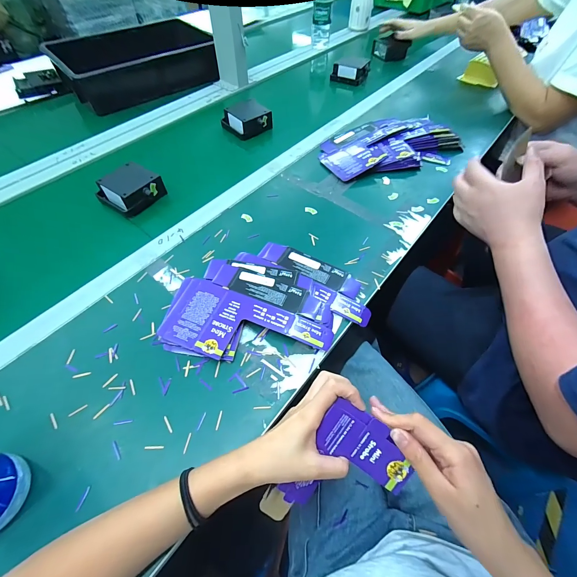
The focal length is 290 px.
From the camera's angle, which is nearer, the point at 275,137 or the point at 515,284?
the point at 515,284

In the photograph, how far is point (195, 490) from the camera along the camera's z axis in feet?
0.836

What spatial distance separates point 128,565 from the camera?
23.5 centimetres

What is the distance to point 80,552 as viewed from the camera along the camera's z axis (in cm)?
22.6

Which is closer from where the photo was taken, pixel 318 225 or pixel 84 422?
pixel 84 422

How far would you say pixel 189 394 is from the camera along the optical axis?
345 mm

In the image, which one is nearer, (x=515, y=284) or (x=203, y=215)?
(x=515, y=284)

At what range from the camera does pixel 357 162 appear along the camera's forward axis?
583 millimetres

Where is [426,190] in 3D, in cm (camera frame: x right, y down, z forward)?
(26.8, -19.0, 56.2)

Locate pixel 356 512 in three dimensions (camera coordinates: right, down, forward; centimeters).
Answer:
(9.4, 30.8, 39.9)

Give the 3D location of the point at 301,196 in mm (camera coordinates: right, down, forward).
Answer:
(24, -173, 547)

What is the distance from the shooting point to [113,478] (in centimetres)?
29.9

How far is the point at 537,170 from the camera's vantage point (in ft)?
1.308

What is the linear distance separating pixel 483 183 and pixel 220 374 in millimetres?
453

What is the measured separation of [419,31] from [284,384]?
3.574 feet

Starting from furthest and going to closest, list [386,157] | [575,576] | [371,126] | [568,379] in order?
[575,576]
[371,126]
[386,157]
[568,379]

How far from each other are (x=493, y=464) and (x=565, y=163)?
0.903 m

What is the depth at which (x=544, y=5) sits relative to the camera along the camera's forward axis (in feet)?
2.495

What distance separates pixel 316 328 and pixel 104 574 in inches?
11.53

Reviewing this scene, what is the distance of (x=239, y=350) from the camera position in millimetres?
376

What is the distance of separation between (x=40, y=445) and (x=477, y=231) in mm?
627

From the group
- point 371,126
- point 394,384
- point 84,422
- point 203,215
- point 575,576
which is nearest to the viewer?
point 84,422

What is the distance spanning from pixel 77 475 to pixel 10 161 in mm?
871
